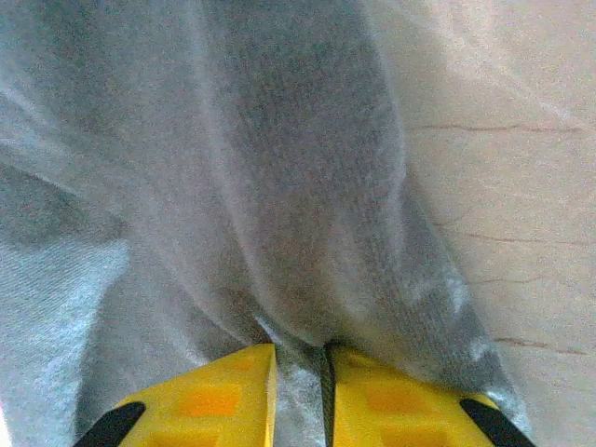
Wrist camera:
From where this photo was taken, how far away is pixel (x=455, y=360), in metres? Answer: That's 0.069 metres.
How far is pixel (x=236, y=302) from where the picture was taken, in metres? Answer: It's roughly 0.086 metres from the lens.
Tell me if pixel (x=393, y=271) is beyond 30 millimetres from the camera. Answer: yes
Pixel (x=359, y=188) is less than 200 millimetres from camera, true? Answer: yes
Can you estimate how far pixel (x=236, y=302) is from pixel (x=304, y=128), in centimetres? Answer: Just about 4.4 centimetres.
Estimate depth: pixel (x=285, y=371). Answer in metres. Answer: Maybe 0.090 metres.
